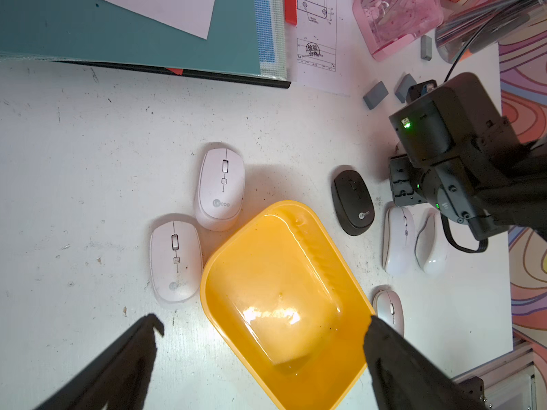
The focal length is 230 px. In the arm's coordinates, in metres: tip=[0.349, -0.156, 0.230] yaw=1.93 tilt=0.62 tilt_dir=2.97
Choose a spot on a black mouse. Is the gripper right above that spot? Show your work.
Black mouse: at (352, 201)
Where the gripper would land: (208, 262)
Gap right in the picture ~ 0.224 m
Gap up in the picture ~ 0.065 m
Picture right, in the arm's axes = (cos(yaw), sin(yaw)) = (cos(1.93), sin(1.93)) = (-0.352, 0.936)
Picture up, in the arm's axes = (-sin(yaw), cos(yaw)) = (-0.936, -0.352)
Move = gap right * picture right + gap up * picture up = 0.224 * (-0.352, 0.936) + 0.065 * (-0.936, -0.352) = (-0.140, 0.187) m
Goal = tip + move = (0.349, -0.156) + (-0.140, 0.187) = (0.209, 0.031) m
Length of the move = sqrt((-0.140)**2 + 0.187**2) = 0.234 m
Lined up (within 0.02 m)? 0.234 >= 0.02, so no
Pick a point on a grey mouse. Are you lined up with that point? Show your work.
Grey mouse: at (387, 303)
Where the gripper would land: (208, 262)
Gap right in the picture ~ 0.304 m
Gap up in the picture ~ -0.095 m
Picture right, in the arm's axes = (cos(yaw), sin(yaw)) = (cos(1.93), sin(1.93)) = (-0.352, 0.936)
Picture up, in the arm's axes = (-sin(yaw), cos(yaw)) = (-0.936, -0.352)
Move = gap right * picture right + gap up * picture up = 0.304 * (-0.352, 0.936) + (-0.095) * (-0.936, -0.352) = (-0.018, 0.318) m
Goal = tip + move = (0.349, -0.156) + (-0.018, 0.318) = (0.331, 0.162) m
Length of the move = sqrt((-0.018)**2 + 0.318**2) = 0.319 m
Lined up (within 0.02 m)? 0.319 >= 0.02, so no
